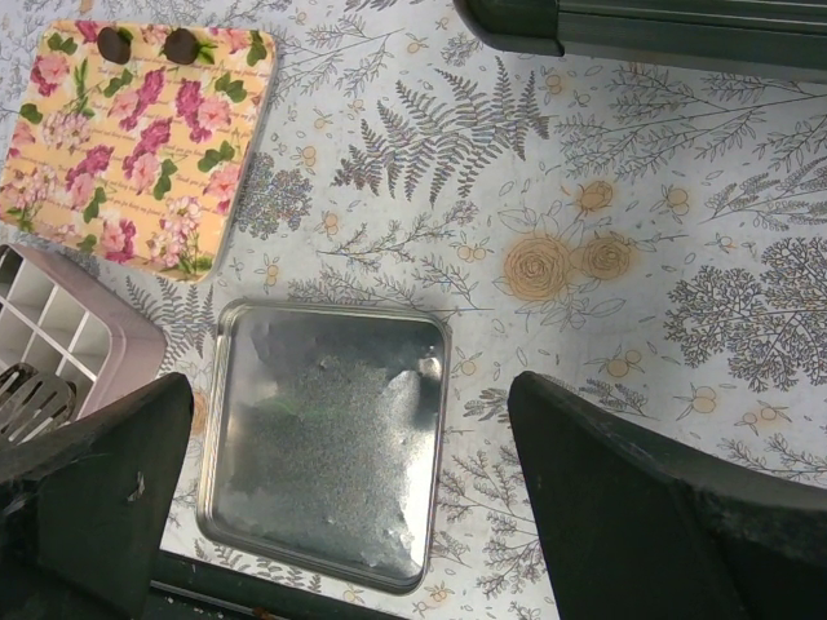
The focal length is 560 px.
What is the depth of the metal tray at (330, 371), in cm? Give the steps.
Physical size ≈ 18.8 cm
Edges: (308, 568), (339, 307)
Size in the image = sqrt((339 - 308)^2 + (568 - 307)^2) = 263 px
Depth = focal length * physical size / size in the image = 560 * 18.8 / 263 = 40.0 cm
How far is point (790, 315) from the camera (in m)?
0.298
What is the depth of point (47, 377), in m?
0.450
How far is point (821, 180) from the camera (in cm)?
29.9
